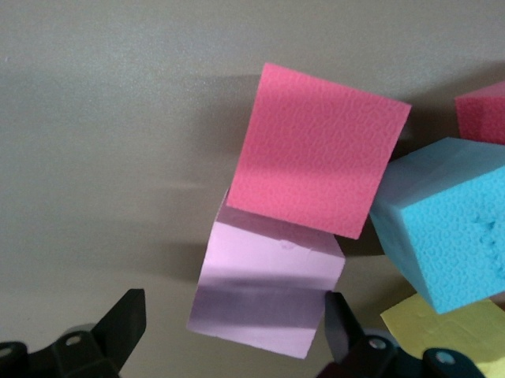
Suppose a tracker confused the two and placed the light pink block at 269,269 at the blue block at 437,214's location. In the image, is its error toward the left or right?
Right.
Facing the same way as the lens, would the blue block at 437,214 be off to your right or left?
Right.
